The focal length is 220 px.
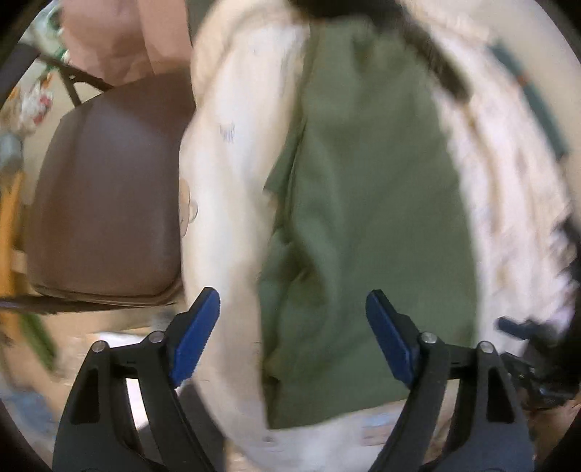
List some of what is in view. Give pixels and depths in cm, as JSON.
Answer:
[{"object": "brown chair seat", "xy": [105, 203], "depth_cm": 21.2}]

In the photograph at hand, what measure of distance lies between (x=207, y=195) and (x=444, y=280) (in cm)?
24.6

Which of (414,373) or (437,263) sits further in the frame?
(437,263)

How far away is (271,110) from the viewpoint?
7.68 inches

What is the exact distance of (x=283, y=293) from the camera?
171 millimetres

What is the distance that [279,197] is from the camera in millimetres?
181

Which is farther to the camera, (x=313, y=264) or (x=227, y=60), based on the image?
(x=227, y=60)

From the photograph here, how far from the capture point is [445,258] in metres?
0.196

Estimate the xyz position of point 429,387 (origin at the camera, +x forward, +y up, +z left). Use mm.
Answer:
(46, -47, -42)

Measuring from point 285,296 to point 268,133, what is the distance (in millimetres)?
144

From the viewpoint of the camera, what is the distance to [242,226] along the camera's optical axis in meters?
0.173

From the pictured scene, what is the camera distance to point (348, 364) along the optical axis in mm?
169

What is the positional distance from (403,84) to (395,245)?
0.198m

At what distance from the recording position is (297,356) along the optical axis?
0.535 feet

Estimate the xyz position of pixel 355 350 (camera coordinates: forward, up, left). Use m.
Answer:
(0.172, -0.102, -0.056)

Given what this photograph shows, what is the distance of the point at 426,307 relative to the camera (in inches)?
7.28

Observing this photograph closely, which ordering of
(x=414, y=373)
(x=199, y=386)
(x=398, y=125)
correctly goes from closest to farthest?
(x=414, y=373) < (x=199, y=386) < (x=398, y=125)
